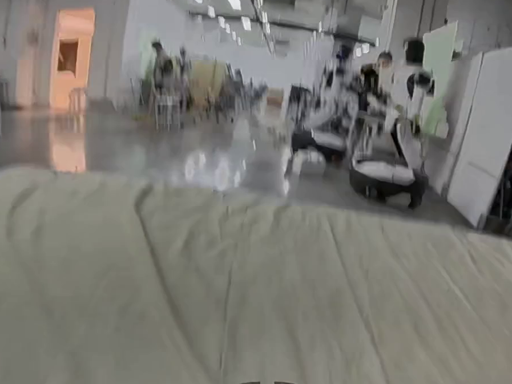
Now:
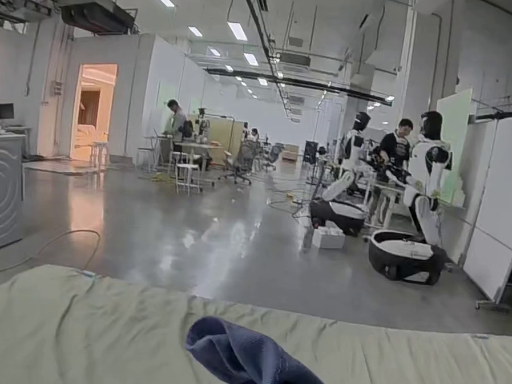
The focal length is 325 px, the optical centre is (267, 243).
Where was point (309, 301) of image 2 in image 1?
hidden
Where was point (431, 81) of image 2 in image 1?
[418, 21]
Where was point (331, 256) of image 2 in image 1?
[311, 181]
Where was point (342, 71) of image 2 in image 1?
[328, 14]
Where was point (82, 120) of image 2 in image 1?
[61, 69]
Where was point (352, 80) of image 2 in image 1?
[338, 22]
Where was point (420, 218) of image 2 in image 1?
[402, 144]
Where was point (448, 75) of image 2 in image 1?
[436, 16]
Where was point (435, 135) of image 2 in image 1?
[416, 61]
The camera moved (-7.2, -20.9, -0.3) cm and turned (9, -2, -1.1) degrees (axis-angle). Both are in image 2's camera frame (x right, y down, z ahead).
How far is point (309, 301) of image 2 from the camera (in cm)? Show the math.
Same point in image 1: hidden, so can't triangulate
Depth: about 225.5 cm
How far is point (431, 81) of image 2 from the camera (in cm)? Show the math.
Same point in image 1: (418, 21)
Lens distortion: too large to triangulate
Depth: about 499.2 cm
